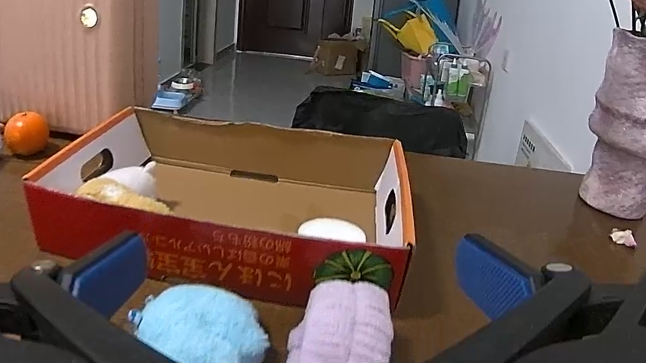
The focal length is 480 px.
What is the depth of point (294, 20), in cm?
479.7
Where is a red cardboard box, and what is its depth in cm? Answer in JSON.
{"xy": [239, 187], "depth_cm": 54.2}
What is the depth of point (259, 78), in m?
4.07
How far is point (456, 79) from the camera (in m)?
1.91
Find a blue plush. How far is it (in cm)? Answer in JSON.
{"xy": [200, 325], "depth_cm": 27.8}
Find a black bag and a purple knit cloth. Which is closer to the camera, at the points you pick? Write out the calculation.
Black bag: at (424, 129), depth ≈ 127.4 cm
Purple knit cloth: at (346, 328), depth ≈ 26.1 cm
Depths: 26.1 < 127.4
Closer to the camera: purple knit cloth
